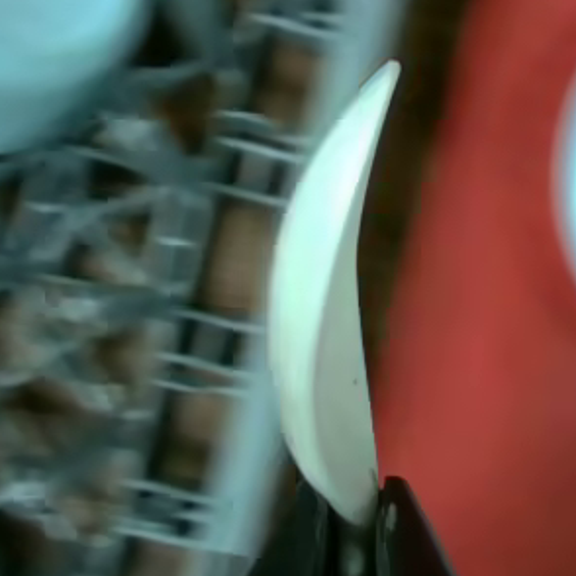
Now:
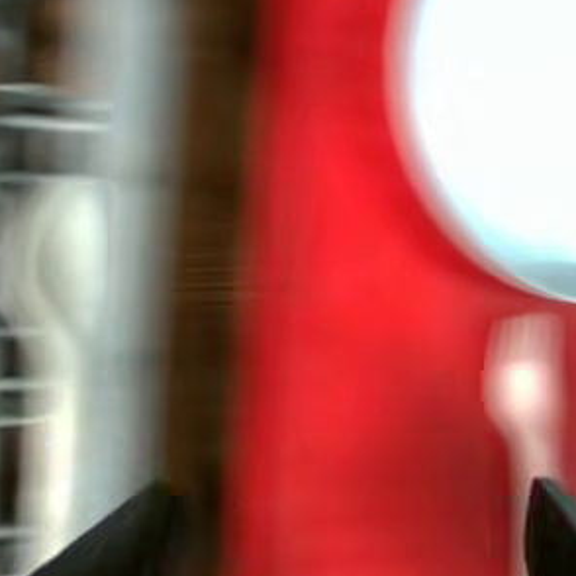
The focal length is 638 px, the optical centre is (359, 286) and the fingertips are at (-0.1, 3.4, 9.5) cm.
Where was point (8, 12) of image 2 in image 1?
[245, 57]
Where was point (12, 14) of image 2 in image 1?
[247, 59]
